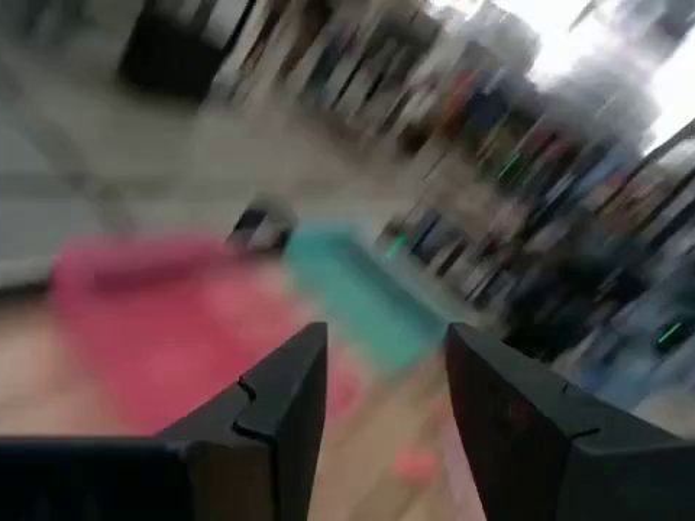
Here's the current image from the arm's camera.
How far from the surface at (212, 191) is the surface at (407, 25)? Reply in plain English. Approximately 9.4 ft.
How far from the surface at (280, 324) is the surface at (605, 96)? Reply in plain English. Approximately 13.3 ft.
How far from the surface at (109, 171) is the surface at (511, 94)? Reply in plain English. Approximately 10.9 ft.
Depth to the surface at (280, 324), please. Reply in plain English. Roughly 1.8 ft.
